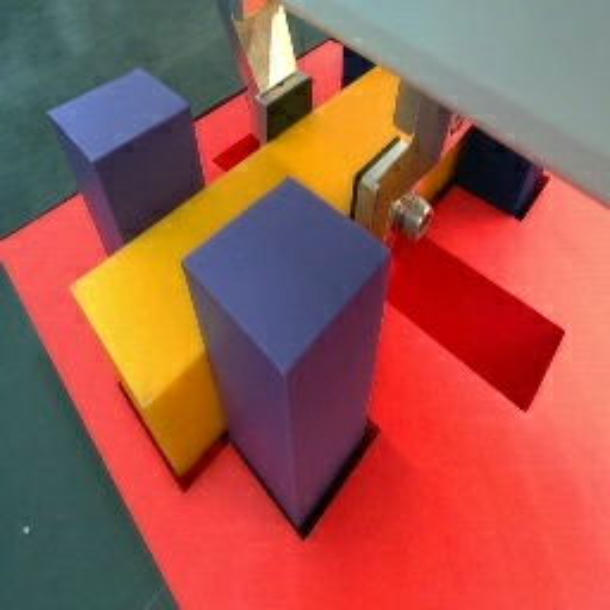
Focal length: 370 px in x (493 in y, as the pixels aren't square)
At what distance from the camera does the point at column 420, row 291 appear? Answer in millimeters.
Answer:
170 millimeters
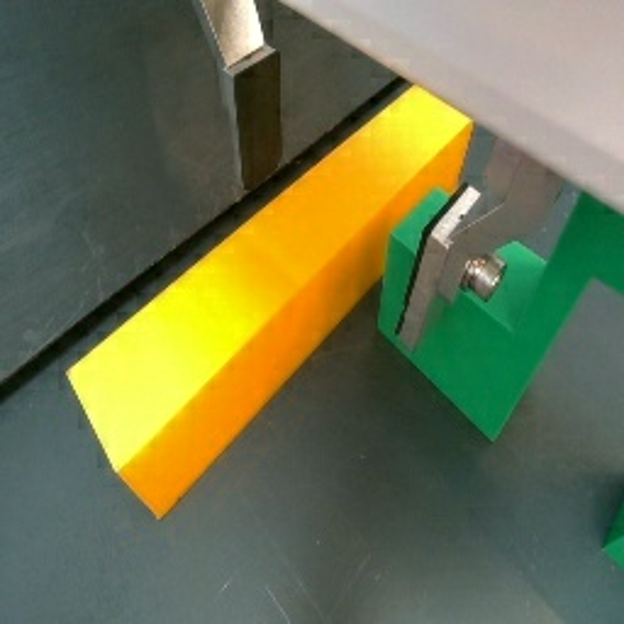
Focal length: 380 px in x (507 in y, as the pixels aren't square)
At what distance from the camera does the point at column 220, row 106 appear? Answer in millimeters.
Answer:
206 millimeters
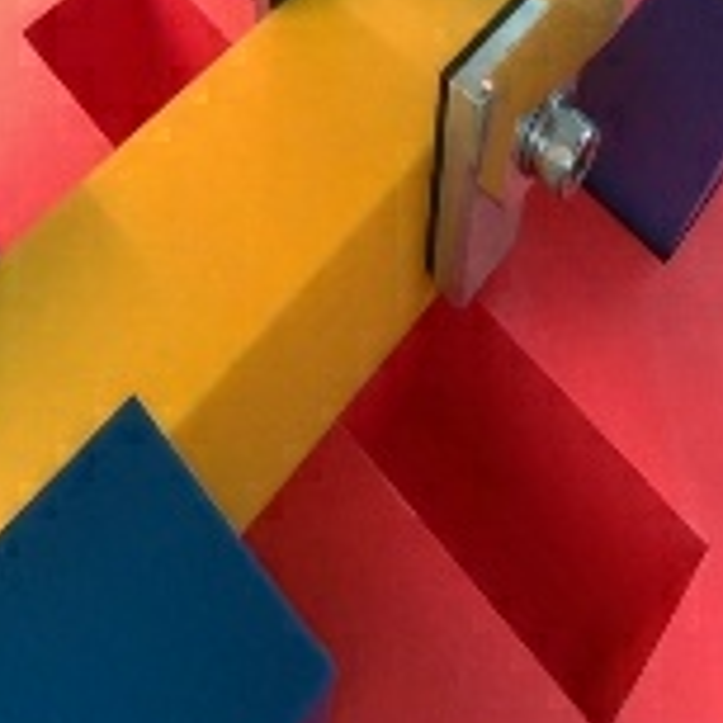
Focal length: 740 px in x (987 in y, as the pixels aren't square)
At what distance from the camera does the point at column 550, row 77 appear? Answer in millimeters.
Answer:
108 millimeters
